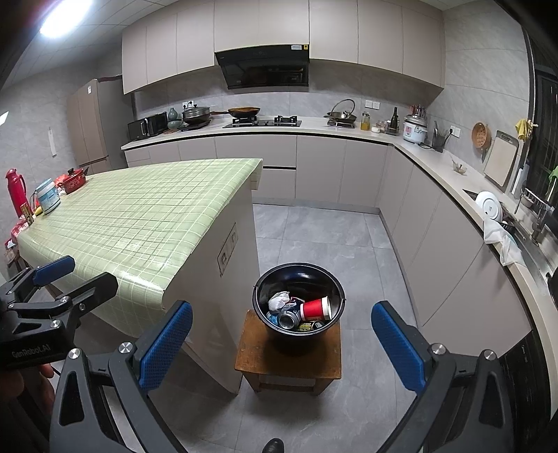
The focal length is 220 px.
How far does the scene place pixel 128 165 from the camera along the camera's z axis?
2.085 m

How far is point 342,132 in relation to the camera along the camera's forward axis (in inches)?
63.75

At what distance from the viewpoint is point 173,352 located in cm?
8.3

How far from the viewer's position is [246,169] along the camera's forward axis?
2.390 ft

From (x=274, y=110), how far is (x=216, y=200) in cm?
199.5

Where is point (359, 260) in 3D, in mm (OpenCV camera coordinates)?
(614, 166, 1566)

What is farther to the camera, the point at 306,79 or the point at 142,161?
the point at 142,161

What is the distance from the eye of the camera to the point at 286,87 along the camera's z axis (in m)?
1.845

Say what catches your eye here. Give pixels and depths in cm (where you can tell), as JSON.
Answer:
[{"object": "black bucket", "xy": [276, 279], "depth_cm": 62.3}, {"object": "red paper cup", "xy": [316, 308], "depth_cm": 55.4}, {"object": "red pot", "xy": [73, 181]}, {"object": "sink counter", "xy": [472, 204]}, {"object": "red flask", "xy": [16, 192]}, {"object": "green checked cloth", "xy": [140, 223], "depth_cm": 45.8}]

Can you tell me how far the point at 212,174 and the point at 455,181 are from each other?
4.045ft

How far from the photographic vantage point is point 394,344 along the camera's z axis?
8.4cm

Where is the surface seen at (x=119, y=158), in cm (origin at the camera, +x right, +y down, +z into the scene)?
(-203.9, -102.1, 198.6)

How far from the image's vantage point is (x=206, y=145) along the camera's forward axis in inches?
72.65

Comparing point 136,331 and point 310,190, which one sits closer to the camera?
point 136,331

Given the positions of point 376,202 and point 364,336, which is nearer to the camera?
point 364,336

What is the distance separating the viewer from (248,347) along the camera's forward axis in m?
0.642

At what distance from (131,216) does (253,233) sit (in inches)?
23.70

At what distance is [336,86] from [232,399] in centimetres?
267.4
